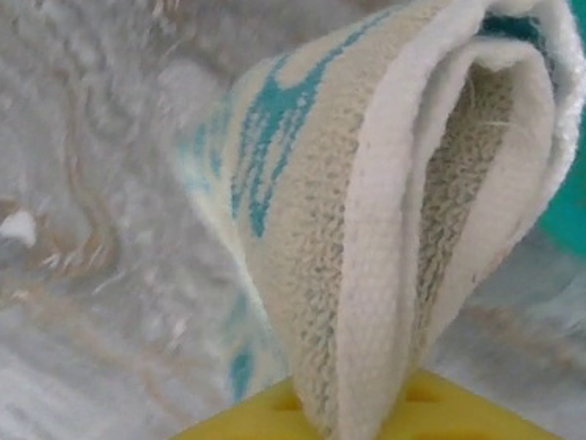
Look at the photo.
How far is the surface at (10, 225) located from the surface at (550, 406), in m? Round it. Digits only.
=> 0.31
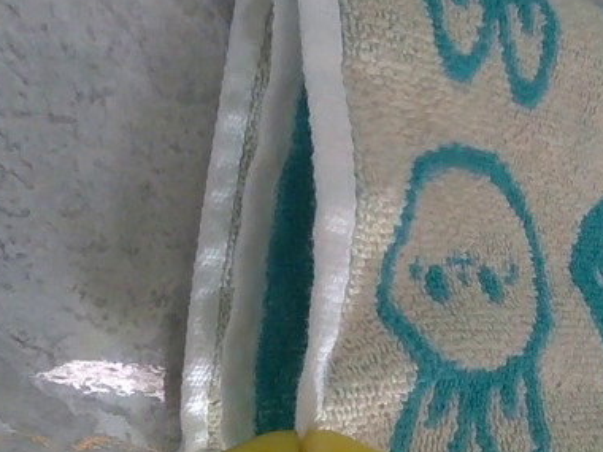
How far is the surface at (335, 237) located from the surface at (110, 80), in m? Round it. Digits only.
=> 0.06
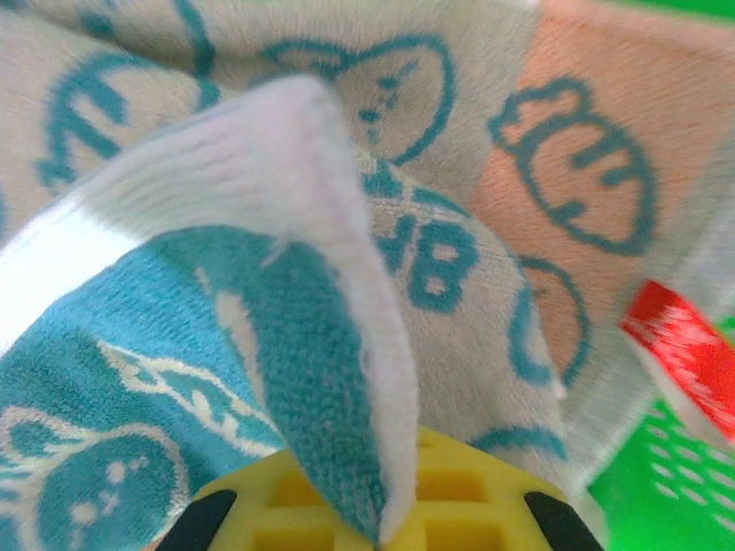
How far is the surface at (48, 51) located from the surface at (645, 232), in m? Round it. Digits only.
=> 0.18
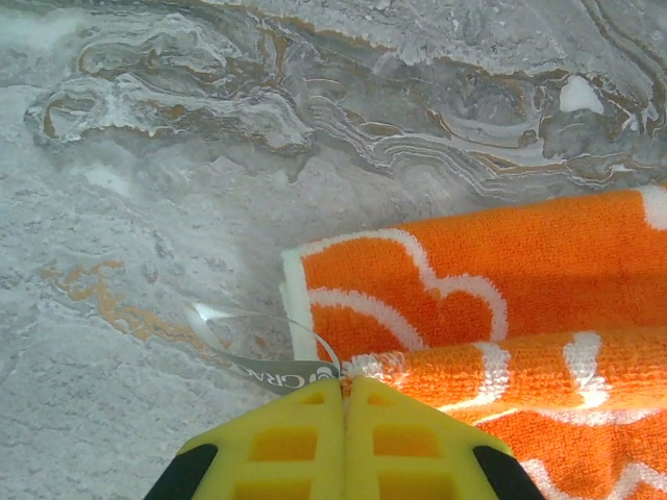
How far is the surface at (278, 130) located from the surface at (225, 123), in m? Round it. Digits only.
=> 0.02
